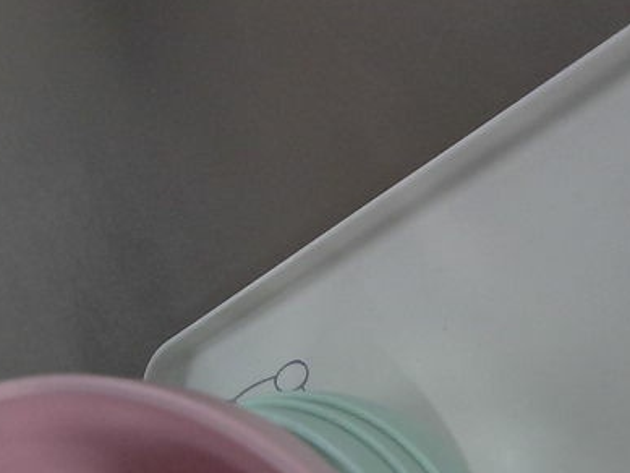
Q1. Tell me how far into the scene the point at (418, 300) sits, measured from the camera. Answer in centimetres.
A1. 28.4 centimetres

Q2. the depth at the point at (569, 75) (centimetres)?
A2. 25.1 centimetres

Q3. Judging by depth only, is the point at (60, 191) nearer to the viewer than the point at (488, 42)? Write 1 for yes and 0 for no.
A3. 0

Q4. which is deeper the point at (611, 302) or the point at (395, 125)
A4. the point at (395, 125)

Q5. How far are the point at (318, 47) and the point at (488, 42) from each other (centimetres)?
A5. 7.1 centimetres

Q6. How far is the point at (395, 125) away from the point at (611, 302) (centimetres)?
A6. 10.4 centimetres

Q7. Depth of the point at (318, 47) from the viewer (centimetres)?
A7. 30.7 centimetres

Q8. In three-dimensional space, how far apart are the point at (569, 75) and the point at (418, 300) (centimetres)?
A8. 9.7 centimetres

